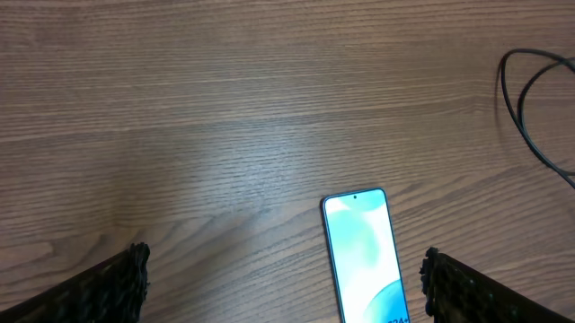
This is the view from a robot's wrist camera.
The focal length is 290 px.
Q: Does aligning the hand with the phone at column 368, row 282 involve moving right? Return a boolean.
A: true
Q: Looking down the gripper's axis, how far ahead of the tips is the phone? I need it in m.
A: 0.149
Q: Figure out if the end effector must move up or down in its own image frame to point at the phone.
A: down
